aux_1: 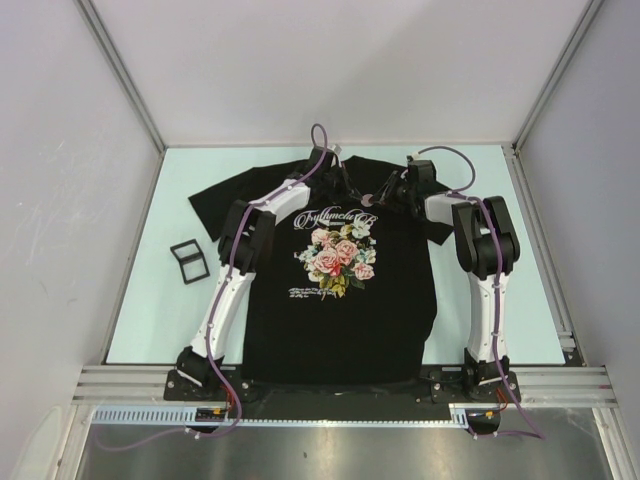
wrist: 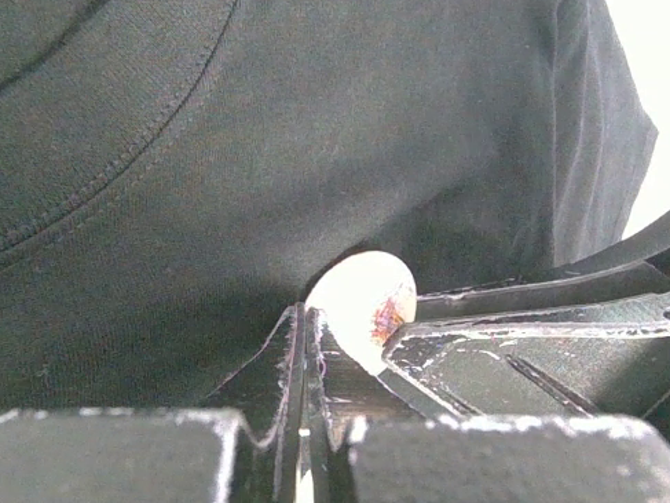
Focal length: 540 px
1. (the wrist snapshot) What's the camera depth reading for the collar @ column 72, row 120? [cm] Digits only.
9.5
